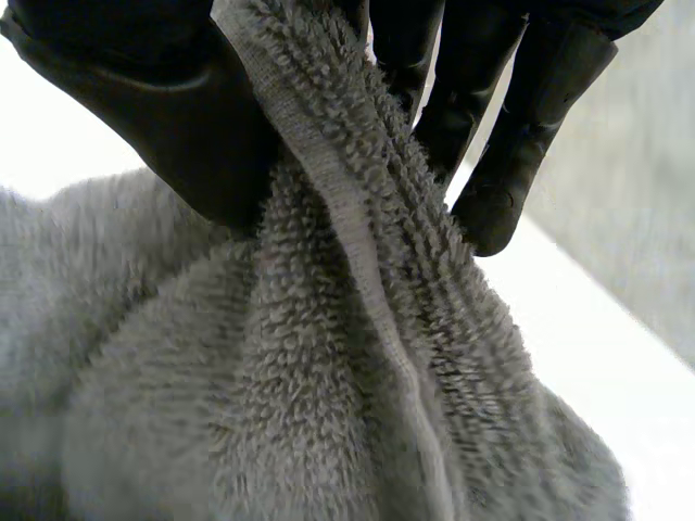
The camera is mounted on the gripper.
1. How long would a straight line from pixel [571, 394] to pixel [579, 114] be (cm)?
35.4 centimetres
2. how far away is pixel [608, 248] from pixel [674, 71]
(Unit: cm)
22.0 centimetres
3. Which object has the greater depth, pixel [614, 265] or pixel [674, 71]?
pixel [614, 265]
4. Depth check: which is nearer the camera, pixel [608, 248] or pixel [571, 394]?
pixel [571, 394]
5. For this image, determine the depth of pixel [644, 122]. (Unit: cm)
50.9 centimetres
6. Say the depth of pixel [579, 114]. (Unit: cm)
54.5 centimetres
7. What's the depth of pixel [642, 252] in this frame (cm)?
55.1 centimetres
